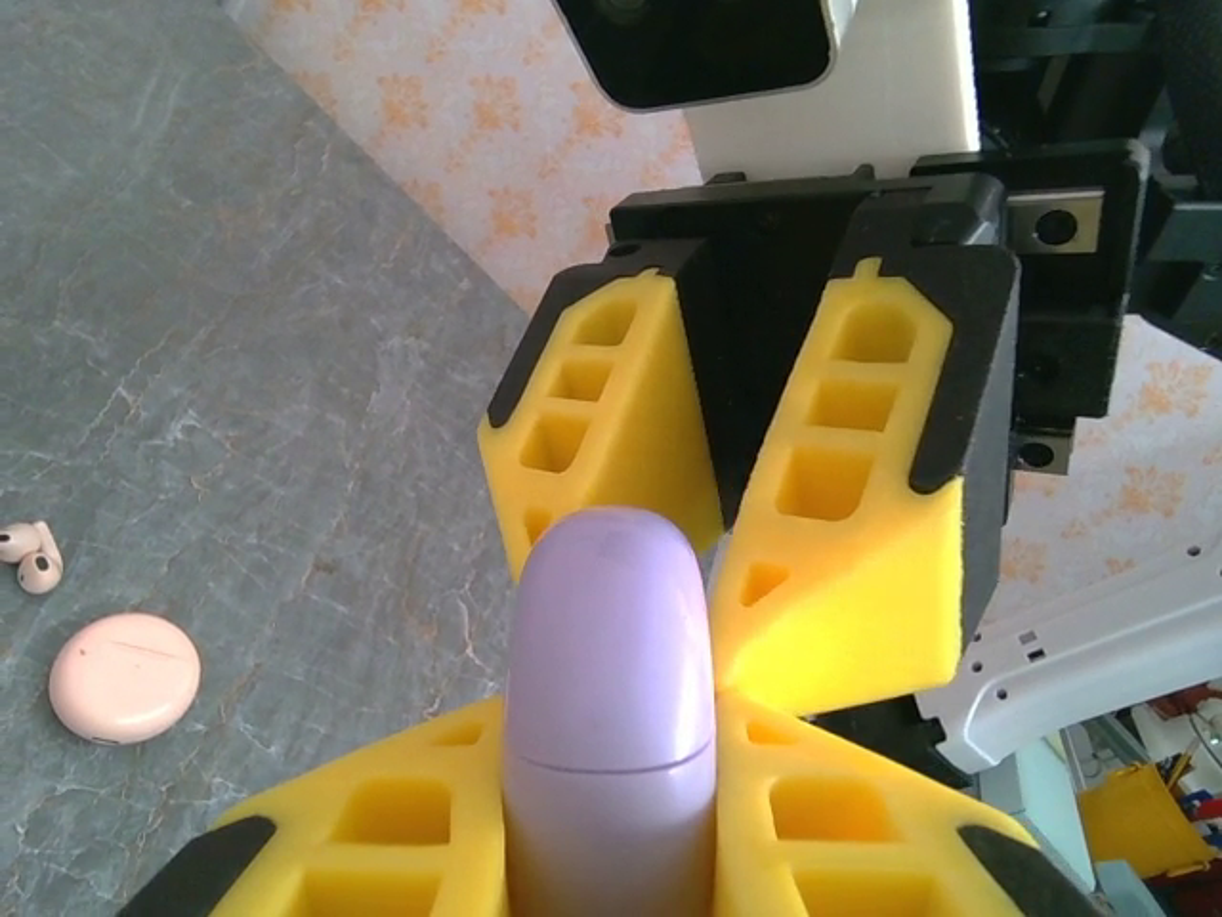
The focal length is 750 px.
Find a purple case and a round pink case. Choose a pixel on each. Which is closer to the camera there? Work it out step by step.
Purple case: pixel (611, 709), depth ≈ 6.3 cm
Round pink case: pixel (125, 679), depth ≈ 27.7 cm
Depths: 6.3 < 27.7
Closer to the camera: purple case
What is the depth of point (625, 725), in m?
0.062
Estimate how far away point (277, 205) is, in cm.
53.4
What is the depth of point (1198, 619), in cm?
34.5
